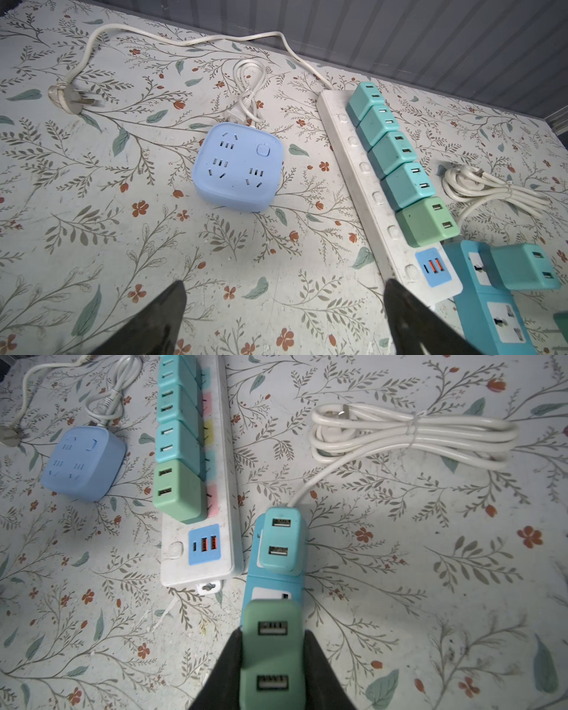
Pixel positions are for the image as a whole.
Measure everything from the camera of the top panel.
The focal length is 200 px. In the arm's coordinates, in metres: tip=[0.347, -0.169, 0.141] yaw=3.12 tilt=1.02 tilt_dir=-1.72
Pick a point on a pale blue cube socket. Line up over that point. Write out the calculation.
Pale blue cube socket: pixel (238, 167)
Going straight down, the gripper lands at: (256, 300)
Error right in the image ~ -0.032 m
Error up in the image ~ 0.124 m
Image right, in the arm's axes = (cos(yaw), sin(yaw)) = (cos(3.12), sin(3.12)) = (-1.000, 0.022)
Image up, in the arm's axes = (-sin(yaw), cos(yaw)) = (-0.022, -1.000)
Move = error right * image right + error up * image up = -0.032 * (-1.000, 0.022) + 0.124 * (-0.022, -1.000) = (0.029, -0.125) m
Goal = tip + move = (0.347, -0.169) + (0.029, -0.125) = (0.376, -0.294) m
Distance to move = sqrt(0.029**2 + (-0.125)**2) = 0.128 m
Lined up before moving (within 0.02 m)? 0.128 >= 0.02, so no
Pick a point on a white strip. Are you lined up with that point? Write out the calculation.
White strip: pixel (365, 187)
Going straight down, the gripper lands at: (256, 300)
Error right in the image ~ 0.131 m
Error up in the image ~ 0.118 m
Image right, in the arm's axes = (cos(yaw), sin(yaw)) = (cos(3.12), sin(3.12)) = (-1.000, 0.022)
Image up, in the arm's axes = (-sin(yaw), cos(yaw)) = (-0.022, -1.000)
Move = error right * image right + error up * image up = 0.131 * (-1.000, 0.022) + 0.118 * (-0.022, -1.000) = (-0.134, -0.115) m
Goal = tip + move = (0.347, -0.169) + (-0.134, -0.115) = (0.213, -0.284) m
Distance to move = sqrt((-0.134)**2 + (-0.115)**2) = 0.177 m
Lined up (within 0.02 m)? 0.177 >= 0.02, so no
